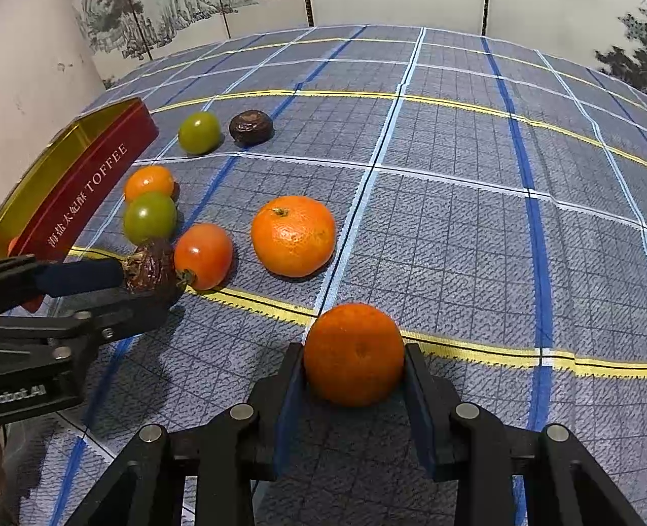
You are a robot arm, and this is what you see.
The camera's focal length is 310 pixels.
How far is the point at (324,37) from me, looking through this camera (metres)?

0.417 metres

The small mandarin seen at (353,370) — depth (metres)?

0.098 metres

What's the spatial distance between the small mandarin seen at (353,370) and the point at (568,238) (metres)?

0.150 metres

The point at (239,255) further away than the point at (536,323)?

yes

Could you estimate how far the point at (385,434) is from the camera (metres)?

0.107 metres

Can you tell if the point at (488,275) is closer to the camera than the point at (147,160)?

yes

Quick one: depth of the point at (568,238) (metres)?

0.142 metres

